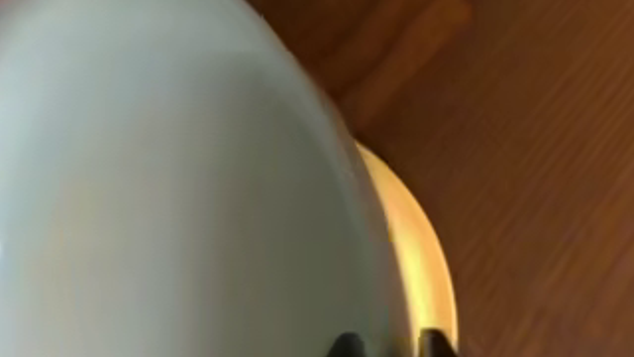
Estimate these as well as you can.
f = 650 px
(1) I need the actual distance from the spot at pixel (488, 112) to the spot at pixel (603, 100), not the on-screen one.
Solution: 2.0 in
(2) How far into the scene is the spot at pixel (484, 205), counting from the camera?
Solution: 11.0 in
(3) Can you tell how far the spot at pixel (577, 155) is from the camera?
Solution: 10.8 in
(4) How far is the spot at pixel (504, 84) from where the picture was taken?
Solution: 11.4 in
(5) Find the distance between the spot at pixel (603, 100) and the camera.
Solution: 10.9 in
